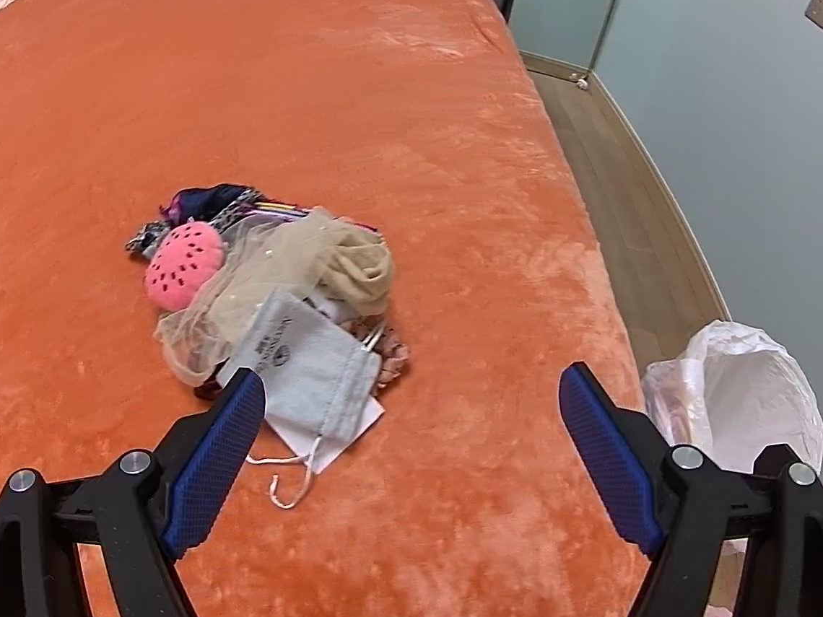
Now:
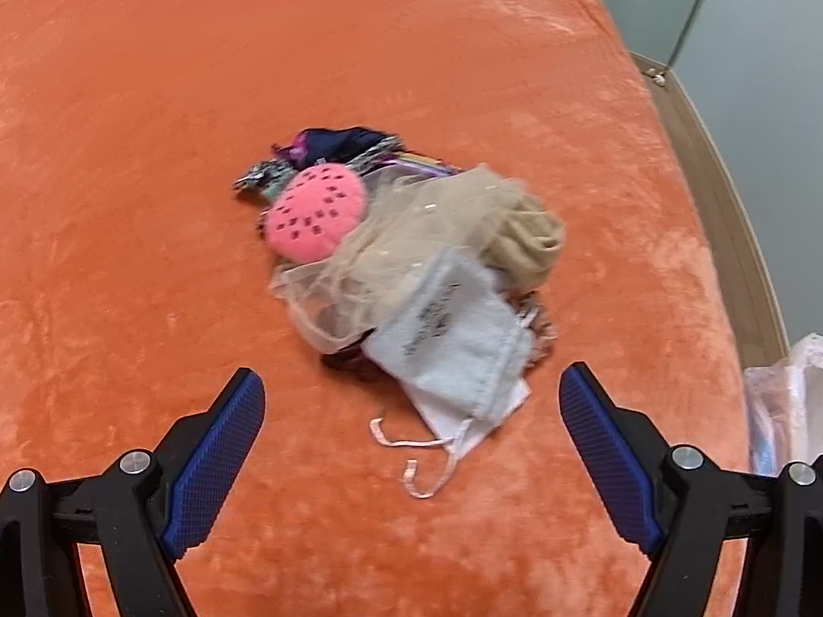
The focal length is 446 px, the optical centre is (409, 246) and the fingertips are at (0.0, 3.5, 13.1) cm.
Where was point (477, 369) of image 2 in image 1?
[321, 392]
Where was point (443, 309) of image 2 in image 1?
[278, 341]
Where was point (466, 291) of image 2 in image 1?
[300, 324]
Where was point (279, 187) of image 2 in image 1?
[156, 247]
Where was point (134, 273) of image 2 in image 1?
[51, 331]
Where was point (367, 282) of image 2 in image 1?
[220, 324]
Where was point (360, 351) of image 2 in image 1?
[217, 383]
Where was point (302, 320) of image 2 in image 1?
[173, 360]
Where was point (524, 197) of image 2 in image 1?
[358, 232]
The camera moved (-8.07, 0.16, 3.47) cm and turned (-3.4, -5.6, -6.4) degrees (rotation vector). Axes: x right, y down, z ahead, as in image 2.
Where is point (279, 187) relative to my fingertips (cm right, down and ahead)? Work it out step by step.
Same point in image 1: (156, 247)
Lens distortion: too large to triangulate
Depth by eye ≈ 31.3 cm
Right of the camera ≈ -9.5 cm
Down from the camera ≈ -4.3 cm
Offset = (right, down, depth) - fingertips = (-9.5, -4.3, 31.3) - (0.0, 3.5, 13.1) = (-9.5, -7.8, 18.2) cm
Between the fingers? no
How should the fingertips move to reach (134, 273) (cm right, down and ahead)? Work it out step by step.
Same point in image 1: (51, 331)
Lens distortion: too large to triangulate
Depth by eye ≈ 28.1 cm
Right of the camera ≈ -20.1 cm
Down from the camera ≈ 2.0 cm
Offset = (right, down, depth) - fingertips = (-20.1, 2.0, 28.1) - (0.0, 3.5, 13.1) = (-20.1, -1.5, 15.0) cm
Between the fingers? no
